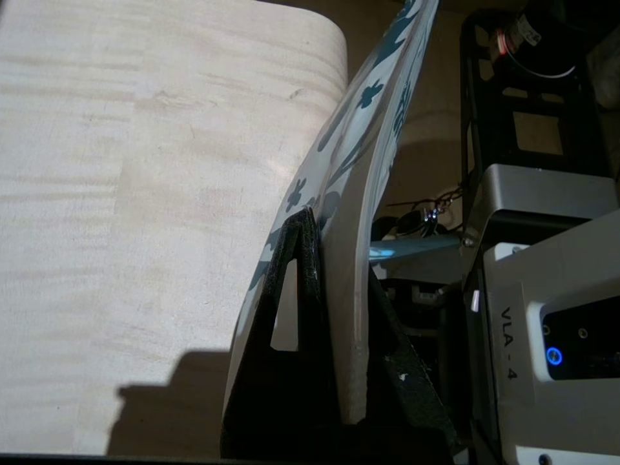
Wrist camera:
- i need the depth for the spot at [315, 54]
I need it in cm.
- It's roughly 26.9cm from the lens.
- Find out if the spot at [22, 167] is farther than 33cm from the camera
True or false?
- false
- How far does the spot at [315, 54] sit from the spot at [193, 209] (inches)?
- I get 5.2in.
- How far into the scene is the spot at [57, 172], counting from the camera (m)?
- Depth: 0.202m.
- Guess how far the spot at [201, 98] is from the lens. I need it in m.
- I'd say 0.237m.
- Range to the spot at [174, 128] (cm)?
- That's 22.6cm.
